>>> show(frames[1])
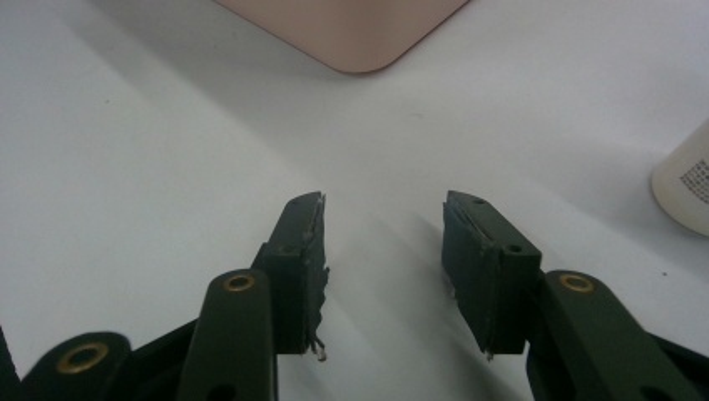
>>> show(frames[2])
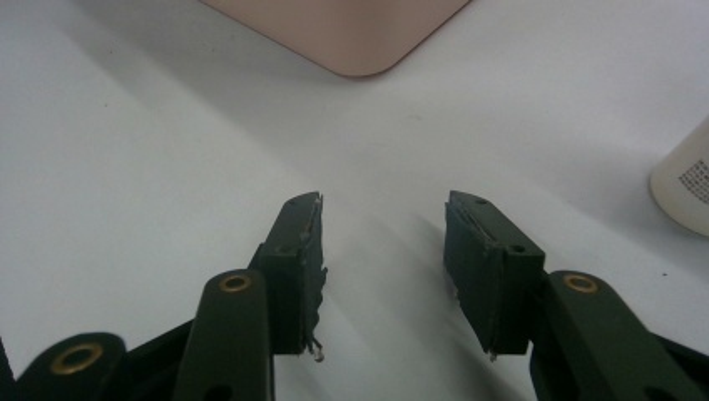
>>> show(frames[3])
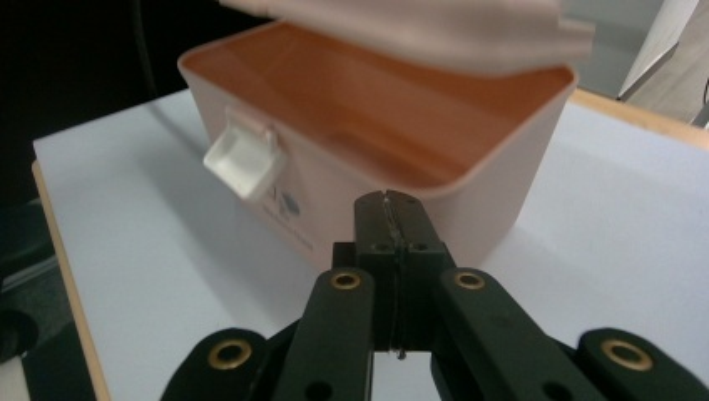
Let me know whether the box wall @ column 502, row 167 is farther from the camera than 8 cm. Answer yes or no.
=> yes
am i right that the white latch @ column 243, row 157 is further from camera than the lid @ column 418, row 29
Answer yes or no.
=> yes
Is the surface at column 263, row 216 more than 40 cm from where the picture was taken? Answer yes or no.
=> no
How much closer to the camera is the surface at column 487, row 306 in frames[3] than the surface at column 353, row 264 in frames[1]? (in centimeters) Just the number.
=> 5.1
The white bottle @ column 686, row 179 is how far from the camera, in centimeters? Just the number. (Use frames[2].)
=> 10.1
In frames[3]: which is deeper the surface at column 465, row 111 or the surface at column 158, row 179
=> surface at column 158, row 179
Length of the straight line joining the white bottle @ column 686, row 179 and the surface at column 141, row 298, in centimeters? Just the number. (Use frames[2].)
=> 16.7
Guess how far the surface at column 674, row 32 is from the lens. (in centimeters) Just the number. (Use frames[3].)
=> 166.9
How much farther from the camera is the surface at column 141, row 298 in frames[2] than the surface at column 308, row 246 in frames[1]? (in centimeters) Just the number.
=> 4.4
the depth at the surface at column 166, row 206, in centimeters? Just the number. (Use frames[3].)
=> 32.6
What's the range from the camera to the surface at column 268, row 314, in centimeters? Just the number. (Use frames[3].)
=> 24.4
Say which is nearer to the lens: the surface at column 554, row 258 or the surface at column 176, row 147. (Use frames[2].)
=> surface at column 554, row 258
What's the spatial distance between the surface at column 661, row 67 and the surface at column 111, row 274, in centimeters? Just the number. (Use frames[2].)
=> 21.8
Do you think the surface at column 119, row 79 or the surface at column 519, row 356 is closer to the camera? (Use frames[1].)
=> surface at column 519, row 356
